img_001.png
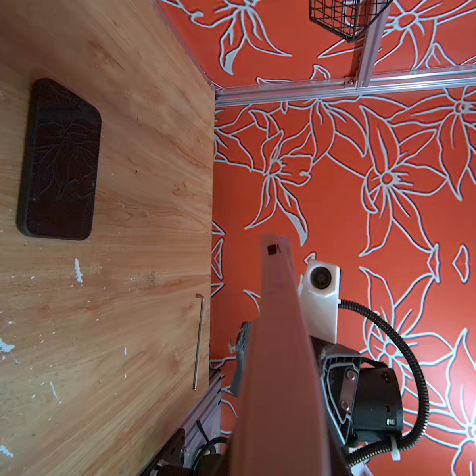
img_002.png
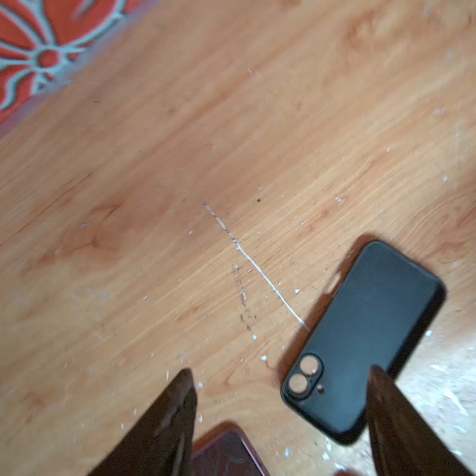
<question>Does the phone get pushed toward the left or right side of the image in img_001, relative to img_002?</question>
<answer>Left</answer>
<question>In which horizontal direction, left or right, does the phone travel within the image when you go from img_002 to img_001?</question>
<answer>Left</answer>
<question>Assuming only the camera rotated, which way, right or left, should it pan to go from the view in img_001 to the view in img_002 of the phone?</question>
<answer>Left</answer>
